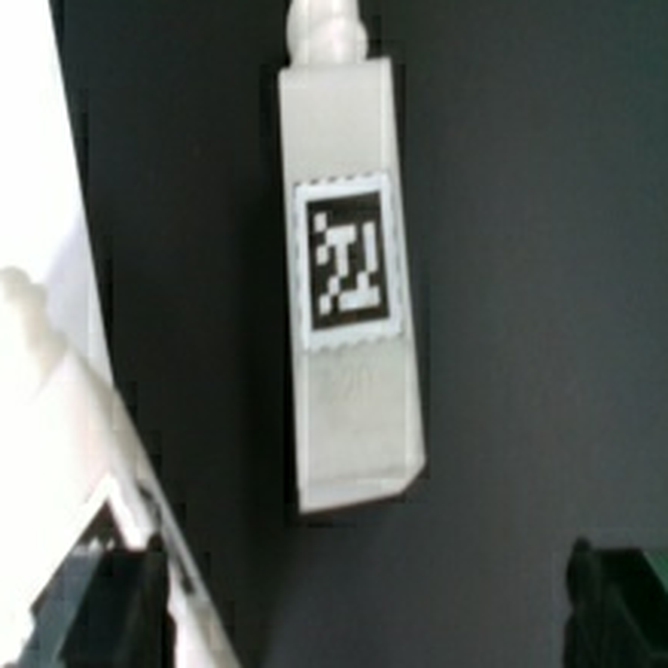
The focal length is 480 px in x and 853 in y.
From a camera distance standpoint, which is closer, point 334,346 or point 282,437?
point 334,346

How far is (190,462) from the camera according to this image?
14.1 centimetres

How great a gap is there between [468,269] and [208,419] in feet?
0.281

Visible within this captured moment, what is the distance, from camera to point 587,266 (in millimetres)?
159

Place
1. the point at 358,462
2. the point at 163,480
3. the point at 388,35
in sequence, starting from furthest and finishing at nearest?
the point at 388,35 > the point at 163,480 > the point at 358,462

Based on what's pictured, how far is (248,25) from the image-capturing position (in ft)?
0.540

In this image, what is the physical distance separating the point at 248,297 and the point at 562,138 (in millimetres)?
111

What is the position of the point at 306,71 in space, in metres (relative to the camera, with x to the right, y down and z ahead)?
(-0.007, -0.039, 0.127)

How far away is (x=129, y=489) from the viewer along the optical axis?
4.27 inches

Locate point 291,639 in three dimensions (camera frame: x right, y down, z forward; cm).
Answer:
(-1.2, 4.8, 13.5)

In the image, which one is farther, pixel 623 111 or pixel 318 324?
pixel 623 111

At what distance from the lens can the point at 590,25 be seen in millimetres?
174

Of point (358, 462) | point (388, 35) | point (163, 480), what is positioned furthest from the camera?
point (388, 35)

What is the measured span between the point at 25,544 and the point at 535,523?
0.436ft

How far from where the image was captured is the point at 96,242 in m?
0.150

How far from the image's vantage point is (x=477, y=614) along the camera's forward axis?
0.139 metres

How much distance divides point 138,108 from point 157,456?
6.5 cm

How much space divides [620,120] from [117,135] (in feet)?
0.560

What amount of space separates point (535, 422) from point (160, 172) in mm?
126

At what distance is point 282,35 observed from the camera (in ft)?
0.541

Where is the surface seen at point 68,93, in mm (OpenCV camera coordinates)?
(-86, -44, 157)

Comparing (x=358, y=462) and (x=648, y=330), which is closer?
(x=358, y=462)

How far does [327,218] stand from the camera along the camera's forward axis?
4.79 inches
